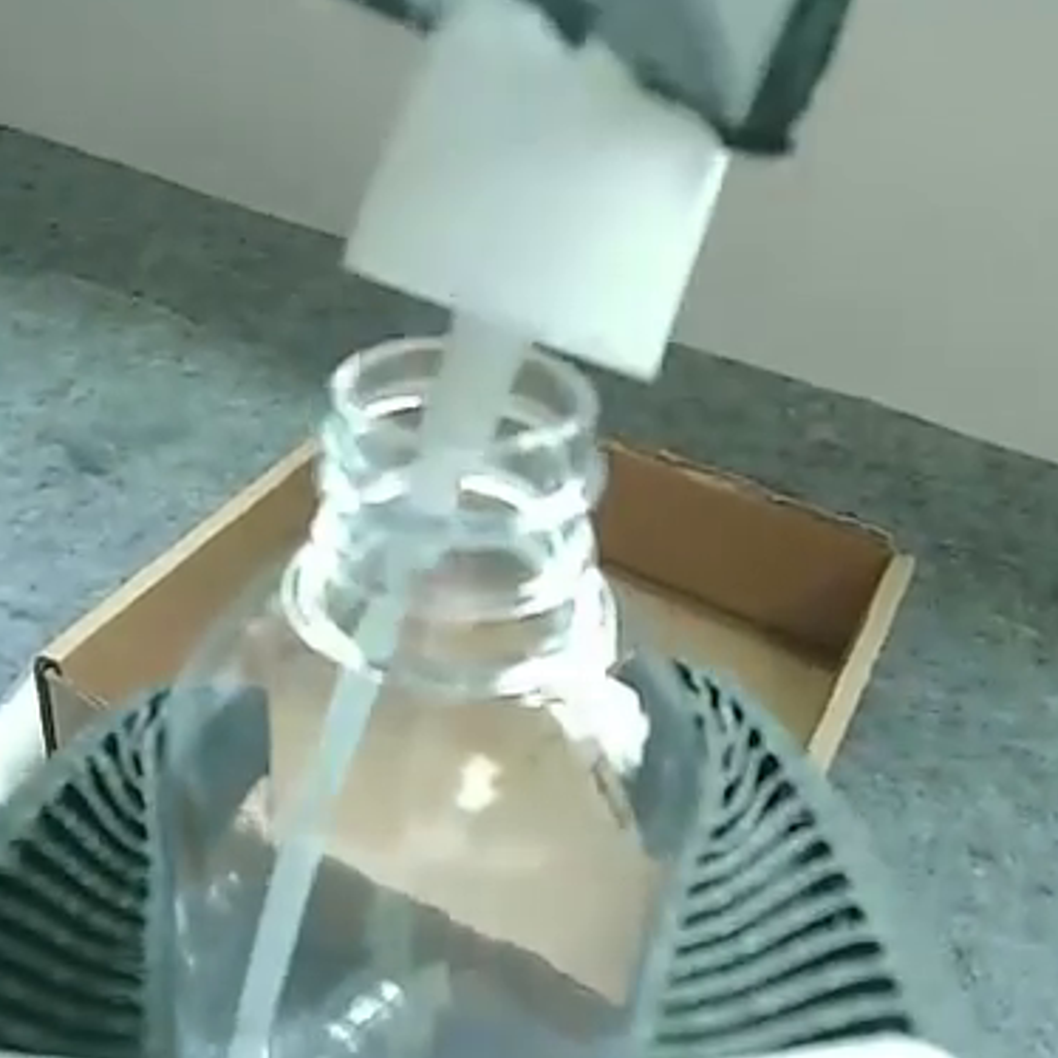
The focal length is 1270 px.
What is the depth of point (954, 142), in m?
0.410
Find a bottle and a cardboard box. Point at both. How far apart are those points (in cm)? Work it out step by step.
Bottle: at (422, 878), depth ≈ 9.3 cm
Cardboard box: at (773, 589), depth ≈ 35.3 cm
Offset in the image plane ≈ 8.6 cm
Depth offset = 35.3 - 9.3 = 26.0 cm
Distance = √(offset in the image plane² + depth offset²) = √(8.6² + 26.0²) = 27.4 cm
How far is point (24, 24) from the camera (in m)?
0.572
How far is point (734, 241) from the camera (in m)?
0.462
